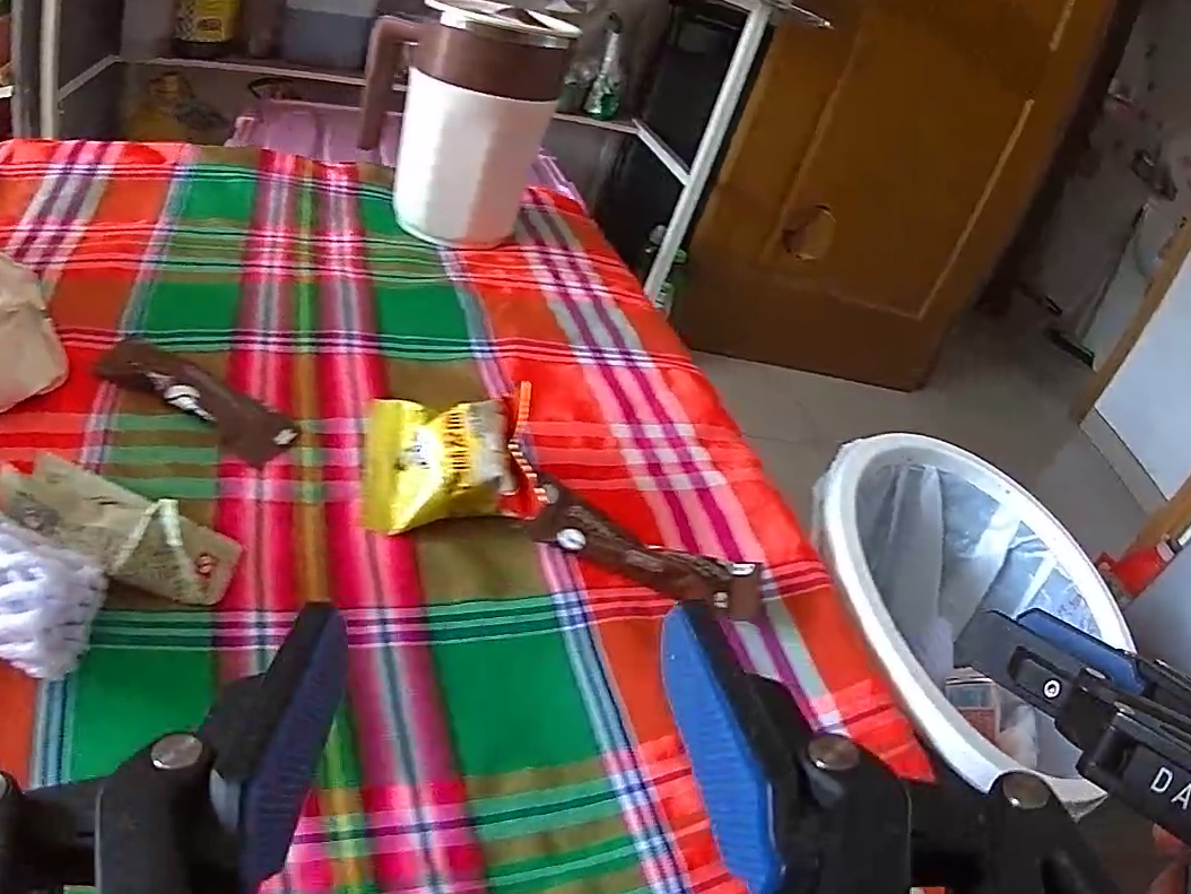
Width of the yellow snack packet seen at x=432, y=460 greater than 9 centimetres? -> No
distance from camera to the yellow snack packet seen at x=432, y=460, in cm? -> 22.9 centimetres
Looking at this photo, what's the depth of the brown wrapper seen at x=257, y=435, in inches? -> 9.4 inches
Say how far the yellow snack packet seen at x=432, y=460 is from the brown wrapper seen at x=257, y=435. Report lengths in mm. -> 65 millimetres
